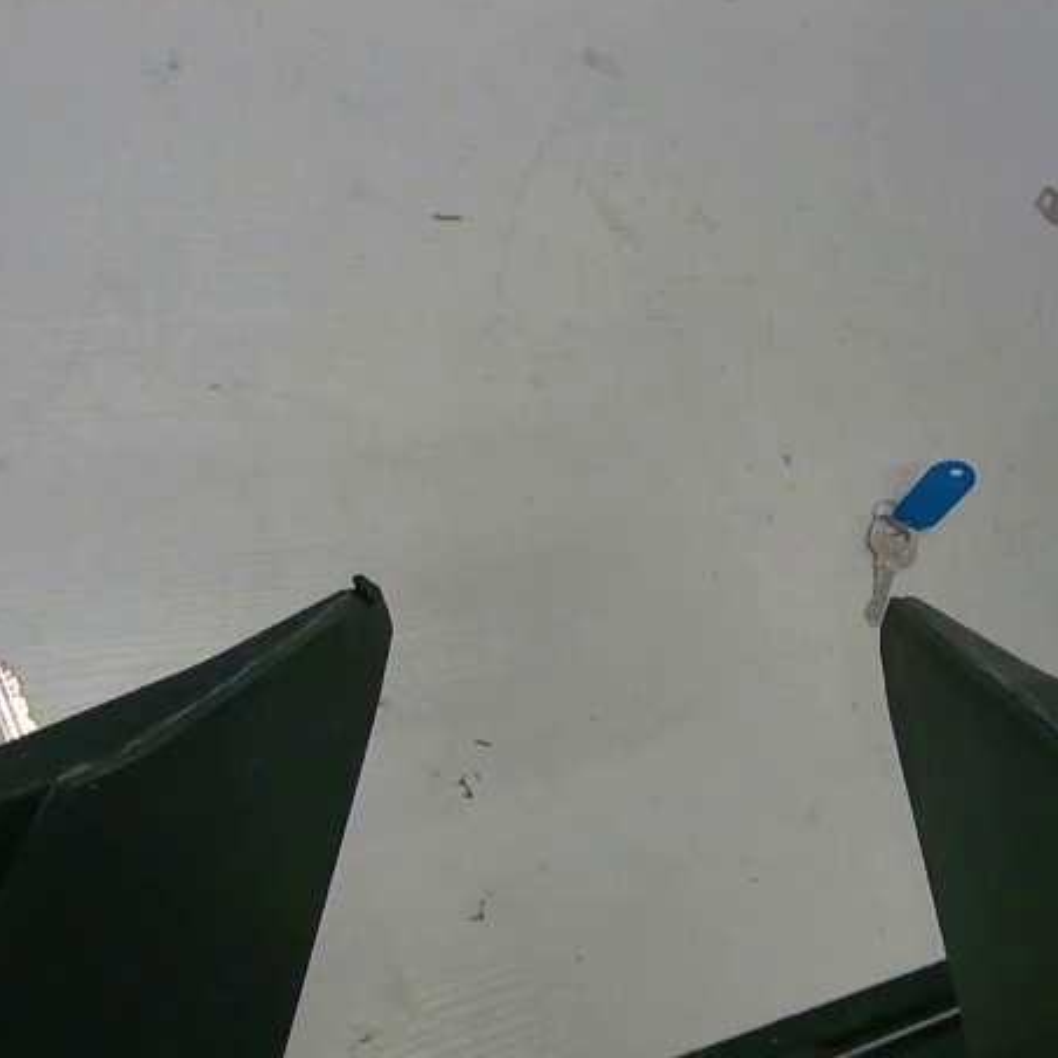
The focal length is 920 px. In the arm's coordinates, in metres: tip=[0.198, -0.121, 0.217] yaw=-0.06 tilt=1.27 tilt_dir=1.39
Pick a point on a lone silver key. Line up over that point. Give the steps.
Lone silver key: at (3, 696)
Spot straight below the gripper: (434, 742)
Error right in the image ≈ -0.137 m
Error up in the image ≈ 0.006 m
Image right, in the arm's axes = (cos(yaw), sin(yaw)) = (cos(-0.06), sin(-0.06)) = (0.998, -0.060)
Image up, in the arm's axes = (-sin(yaw), cos(yaw)) = (0.060, 0.998)
Move = error right * image right + error up * image up = -0.137 * (0.998, -0.060) + 0.006 * (0.060, 0.998) = (-0.136, 0.014) m
New position = tip + move = (0.198, -0.121) + (-0.136, 0.014) = (0.062, -0.107) m
Distance to move = sqrt((-0.136)^2 + 0.014^2) = 0.137 m
Lined up to begin with (within 0.02 m)? 0.137 >= 0.02, so no
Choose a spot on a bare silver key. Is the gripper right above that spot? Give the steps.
Bare silver key: at (881, 579)
Spot straight below the gripper: (434, 742)
Error right in the image ≈ 0.192 m
Error up in the image ≈ 0.083 m
Image right, in the arm's axes = (cos(yaw), sin(yaw)) = (cos(-0.06), sin(-0.06)) = (0.998, -0.060)
Image up, in the arm's axes = (-sin(yaw), cos(yaw)) = (0.060, 0.998)
Move = error right * image right + error up * image up = 0.192 * (0.998, -0.060) + 0.083 * (0.060, 0.998) = (0.197, 0.071) m
New position = tip + move = (0.198, -0.121) + (0.197, 0.071) = (0.395, -0.050) m
Distance to move = sqrt(0.197^2 + 0.071^2) = 0.209 m
Lined up (within 0.02 m)? 0.209 >= 0.02, so no
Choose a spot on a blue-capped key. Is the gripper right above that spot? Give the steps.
Blue-capped key: at (937, 492)
Spot straight below the gripper: (434, 742)
Error right in the image ≈ 0.203 m
Error up in the image ≈ 0.115 m
Image right, in the arm's axes = (cos(yaw), sin(yaw)) = (cos(-0.06), sin(-0.06)) = (0.998, -0.060)
Image up, in the arm's axes = (-sin(yaw), cos(yaw)) = (0.060, 0.998)
Move = error right * image right + error up * image up = 0.203 * (0.998, -0.060) + 0.115 * (0.060, 0.998) = (0.209, 0.103) m
New position = tip + move = (0.198, -0.121) + (0.209, 0.103) = (0.407, -0.018) m
Distance to move = sqrt(0.209^2 + 0.103^2) = 0.233 m
Lined up (within 0.02 m)? 0.233 >= 0.02, so no
